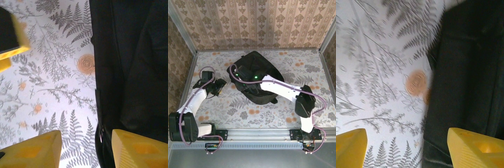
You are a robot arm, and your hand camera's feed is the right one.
Q1. How much should the hand move in the plane perpendicular to the gripper's axis to point right at the bag at [470, 69], in inches? A rough figure will do. Positive means right and down.
A1. [3, 0]

Q2. From the tips of the fingers, how far forward along the approach axis is the bag at [470, 69], in inches? A rough figure will do.
A2. 4

